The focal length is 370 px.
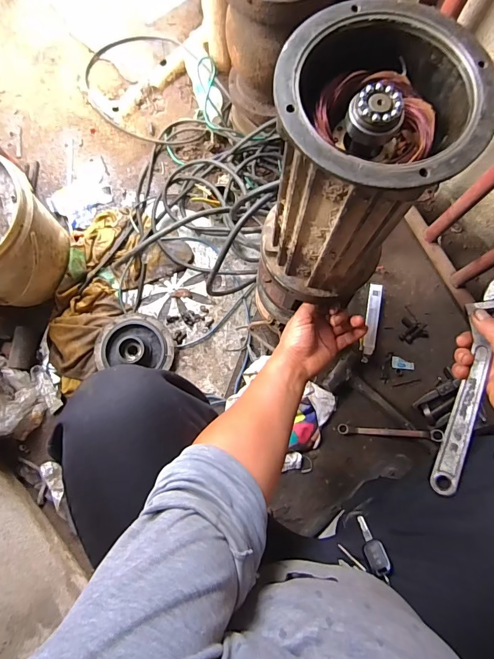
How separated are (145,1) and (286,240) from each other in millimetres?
1054

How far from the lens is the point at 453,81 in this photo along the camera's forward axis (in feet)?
1.011

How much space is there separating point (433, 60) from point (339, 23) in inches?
3.39

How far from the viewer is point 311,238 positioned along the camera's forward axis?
40.6 centimetres

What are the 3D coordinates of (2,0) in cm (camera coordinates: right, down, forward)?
(-69.7, -93.5, 106.5)

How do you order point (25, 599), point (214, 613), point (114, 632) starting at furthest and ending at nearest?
1. point (25, 599)
2. point (214, 613)
3. point (114, 632)

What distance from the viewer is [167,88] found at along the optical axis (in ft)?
3.338

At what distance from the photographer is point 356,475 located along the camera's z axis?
2.568ft

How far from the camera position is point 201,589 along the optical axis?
252 mm

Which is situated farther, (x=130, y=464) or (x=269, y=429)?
(x=269, y=429)

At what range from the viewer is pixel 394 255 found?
0.921 meters

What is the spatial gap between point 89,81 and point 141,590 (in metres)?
1.202

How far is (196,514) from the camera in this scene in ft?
1.033

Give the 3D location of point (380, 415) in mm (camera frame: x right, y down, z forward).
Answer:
(295, 189, 822)

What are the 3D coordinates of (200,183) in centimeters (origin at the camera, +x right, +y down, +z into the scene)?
(-11.4, -35.6, 91.4)

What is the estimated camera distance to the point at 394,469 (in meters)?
0.764

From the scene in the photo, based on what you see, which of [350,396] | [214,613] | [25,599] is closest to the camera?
[214,613]

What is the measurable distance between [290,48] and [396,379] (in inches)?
28.26

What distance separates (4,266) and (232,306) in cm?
46.2

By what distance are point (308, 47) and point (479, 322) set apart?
1.166 feet

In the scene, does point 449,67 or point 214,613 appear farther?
point 449,67

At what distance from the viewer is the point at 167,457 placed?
39.2 centimetres

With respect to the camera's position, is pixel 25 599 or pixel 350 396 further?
pixel 350 396
